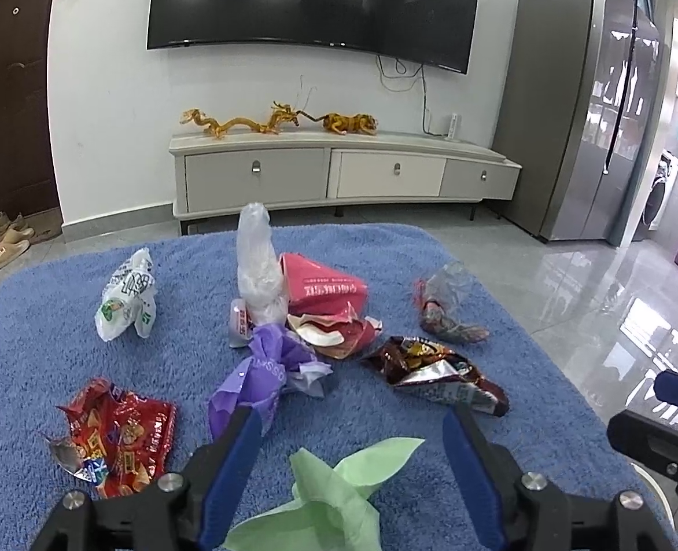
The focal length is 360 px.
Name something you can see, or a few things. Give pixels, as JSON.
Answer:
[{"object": "blue rug", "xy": [10, 344]}]

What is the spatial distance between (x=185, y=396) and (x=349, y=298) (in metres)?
0.146

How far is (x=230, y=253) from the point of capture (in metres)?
0.372

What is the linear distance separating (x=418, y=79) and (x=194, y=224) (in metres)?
1.326

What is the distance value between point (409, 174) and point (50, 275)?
1.537m

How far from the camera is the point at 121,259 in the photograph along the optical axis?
0.350m

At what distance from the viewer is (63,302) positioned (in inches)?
11.03

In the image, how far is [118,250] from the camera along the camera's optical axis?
0.364 meters

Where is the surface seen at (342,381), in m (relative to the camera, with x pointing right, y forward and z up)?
(0.002, 0.240, -0.074)

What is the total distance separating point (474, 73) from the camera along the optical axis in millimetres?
1730

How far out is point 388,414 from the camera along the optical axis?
219 millimetres

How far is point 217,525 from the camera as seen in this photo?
0.202 feet

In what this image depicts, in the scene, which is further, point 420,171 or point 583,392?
point 420,171

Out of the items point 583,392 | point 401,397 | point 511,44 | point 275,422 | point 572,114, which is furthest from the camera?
point 511,44

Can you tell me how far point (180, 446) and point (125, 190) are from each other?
5.097 ft

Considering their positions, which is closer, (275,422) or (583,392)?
(275,422)

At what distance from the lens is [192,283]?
323 millimetres

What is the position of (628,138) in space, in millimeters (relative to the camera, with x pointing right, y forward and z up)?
(1857, 1618, 981)
